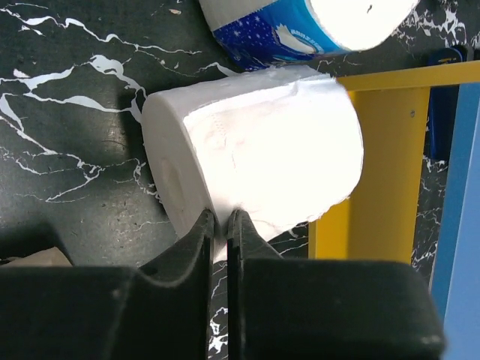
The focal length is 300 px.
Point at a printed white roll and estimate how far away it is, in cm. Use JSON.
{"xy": [262, 33], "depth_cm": 18.0}
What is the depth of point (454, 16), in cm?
39.2
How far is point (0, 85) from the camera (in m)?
0.170
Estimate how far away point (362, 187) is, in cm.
34.4
